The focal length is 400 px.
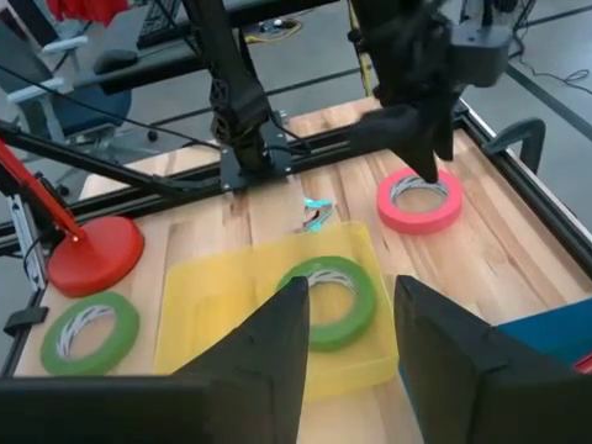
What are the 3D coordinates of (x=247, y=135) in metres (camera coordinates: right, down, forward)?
(-0.075, -0.136, 0.634)

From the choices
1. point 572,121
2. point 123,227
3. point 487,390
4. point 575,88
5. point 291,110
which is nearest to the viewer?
point 487,390

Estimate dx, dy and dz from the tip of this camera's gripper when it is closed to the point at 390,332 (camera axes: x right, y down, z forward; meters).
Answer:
(0.091, 0.106, 0.339)

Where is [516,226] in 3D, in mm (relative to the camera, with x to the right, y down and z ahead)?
(291, 6, 512)

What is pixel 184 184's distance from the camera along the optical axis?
0.698m

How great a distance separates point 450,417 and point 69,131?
2358 millimetres

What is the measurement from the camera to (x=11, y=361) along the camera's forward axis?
1.823 feet

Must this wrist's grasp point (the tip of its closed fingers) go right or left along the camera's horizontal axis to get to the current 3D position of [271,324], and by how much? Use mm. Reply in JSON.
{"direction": "left", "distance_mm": 21}

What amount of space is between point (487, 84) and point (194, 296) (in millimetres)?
419

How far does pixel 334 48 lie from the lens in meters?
3.109

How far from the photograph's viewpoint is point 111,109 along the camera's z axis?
208.8 cm

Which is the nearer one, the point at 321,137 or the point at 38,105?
the point at 321,137

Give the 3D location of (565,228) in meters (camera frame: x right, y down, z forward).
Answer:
(0.337, 0.008, 0.479)

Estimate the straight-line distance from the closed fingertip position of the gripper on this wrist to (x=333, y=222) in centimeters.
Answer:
48.8

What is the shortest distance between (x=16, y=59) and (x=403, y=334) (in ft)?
8.002

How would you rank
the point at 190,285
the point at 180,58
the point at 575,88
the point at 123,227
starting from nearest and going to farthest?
the point at 190,285
the point at 123,227
the point at 180,58
the point at 575,88

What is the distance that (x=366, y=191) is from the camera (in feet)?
2.051

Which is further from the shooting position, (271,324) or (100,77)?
(100,77)

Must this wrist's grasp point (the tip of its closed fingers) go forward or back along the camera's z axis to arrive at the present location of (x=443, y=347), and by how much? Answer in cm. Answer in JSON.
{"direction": "back", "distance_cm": 3.5}

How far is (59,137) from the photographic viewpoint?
6.697 ft

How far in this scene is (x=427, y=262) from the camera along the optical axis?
19.92 inches

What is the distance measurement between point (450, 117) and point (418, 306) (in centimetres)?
35.3

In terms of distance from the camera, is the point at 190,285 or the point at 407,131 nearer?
the point at 407,131

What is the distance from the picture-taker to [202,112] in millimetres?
2818

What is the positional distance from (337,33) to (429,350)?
358.7 centimetres

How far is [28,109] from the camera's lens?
77.92 inches

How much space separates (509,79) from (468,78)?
2367 mm
